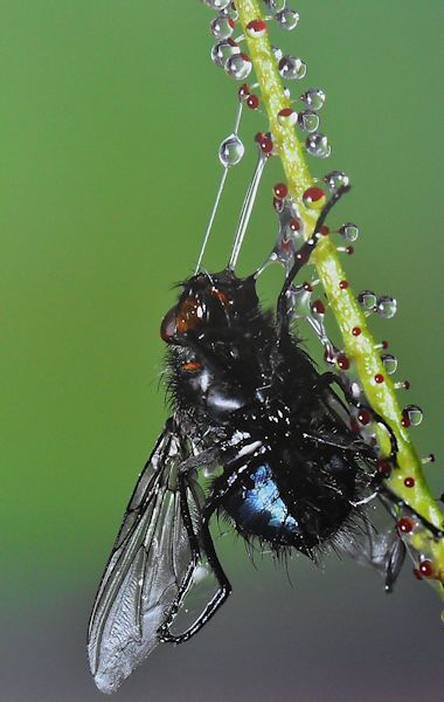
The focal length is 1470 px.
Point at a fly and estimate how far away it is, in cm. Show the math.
Pixel: (247, 463)
Edges: (111, 688), (340, 187)
Size in the image = √((340 − 111)² + (688 − 187)²) = 551 px
Physical size ≈ 1.9 cm
Depth = focal length × physical size / size in the image = 1470 × 1.9 / 551 = 5.1 cm
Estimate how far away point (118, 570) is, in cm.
5.5
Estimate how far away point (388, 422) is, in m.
0.040
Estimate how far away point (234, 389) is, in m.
0.052
